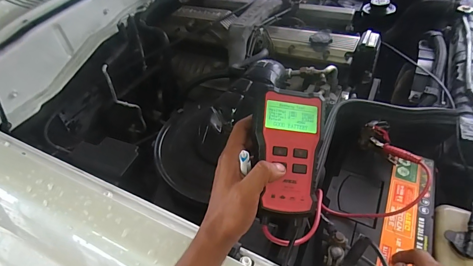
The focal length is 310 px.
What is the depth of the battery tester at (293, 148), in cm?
36.6
